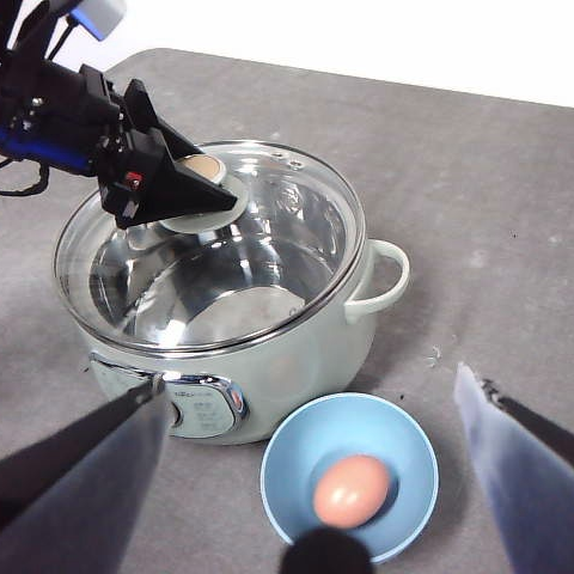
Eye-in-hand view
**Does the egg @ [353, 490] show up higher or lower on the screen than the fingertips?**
The egg @ [353, 490] is lower in the shot.

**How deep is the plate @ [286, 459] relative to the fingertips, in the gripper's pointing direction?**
20.8 cm in the pointing direction.

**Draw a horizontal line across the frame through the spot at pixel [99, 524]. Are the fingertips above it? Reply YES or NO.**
YES.

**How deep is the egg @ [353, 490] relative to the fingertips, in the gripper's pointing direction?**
18.2 cm in the pointing direction.

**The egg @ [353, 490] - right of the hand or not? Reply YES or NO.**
YES

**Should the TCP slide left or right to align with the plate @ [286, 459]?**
Confirmed: left.

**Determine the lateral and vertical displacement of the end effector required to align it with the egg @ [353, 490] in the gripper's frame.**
It's 2.5 cm to the right and 19.5 cm down in the gripper's frame.

